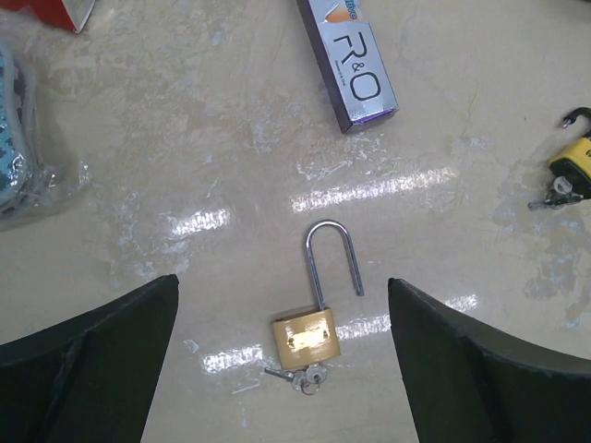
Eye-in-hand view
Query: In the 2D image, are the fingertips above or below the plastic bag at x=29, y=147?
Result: The fingertips appear below the plastic bag at x=29, y=147 in the 2D image.
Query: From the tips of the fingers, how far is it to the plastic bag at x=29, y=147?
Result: Something like 272 millimeters.
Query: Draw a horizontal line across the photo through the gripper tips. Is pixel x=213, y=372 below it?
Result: Yes.
